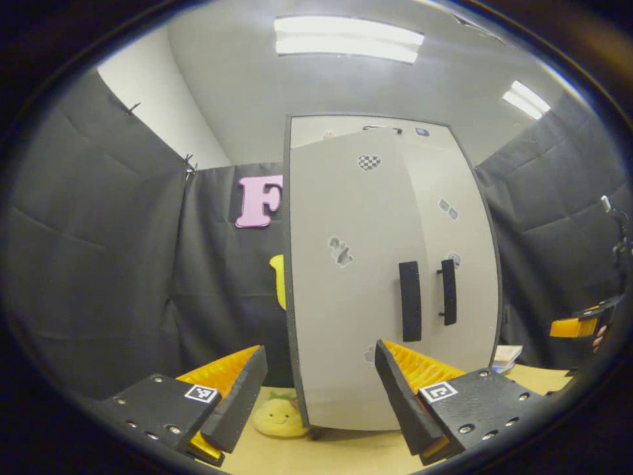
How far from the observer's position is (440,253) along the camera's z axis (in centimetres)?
41.7

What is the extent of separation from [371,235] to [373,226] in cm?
2.1

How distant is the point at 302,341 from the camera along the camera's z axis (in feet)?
1.28

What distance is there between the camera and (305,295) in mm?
416

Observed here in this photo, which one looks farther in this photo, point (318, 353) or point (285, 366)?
point (285, 366)

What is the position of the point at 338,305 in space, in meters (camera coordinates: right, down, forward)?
(0.043, 0.150, 0.387)

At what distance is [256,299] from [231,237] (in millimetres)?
377

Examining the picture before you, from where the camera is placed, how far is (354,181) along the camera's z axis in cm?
42.9

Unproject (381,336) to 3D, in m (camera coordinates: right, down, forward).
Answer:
(0.122, 0.211, 0.341)

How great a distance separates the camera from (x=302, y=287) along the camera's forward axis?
422mm

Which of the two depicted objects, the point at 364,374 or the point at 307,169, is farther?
the point at 307,169

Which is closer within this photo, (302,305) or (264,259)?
(302,305)

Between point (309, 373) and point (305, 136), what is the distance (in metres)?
0.67

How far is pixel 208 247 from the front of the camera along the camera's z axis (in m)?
0.97

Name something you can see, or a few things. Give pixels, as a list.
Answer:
- yellow plush toy (277, 415)

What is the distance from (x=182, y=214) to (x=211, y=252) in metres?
0.33

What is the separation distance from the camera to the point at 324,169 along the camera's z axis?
18.38 inches

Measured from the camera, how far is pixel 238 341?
84.2 centimetres
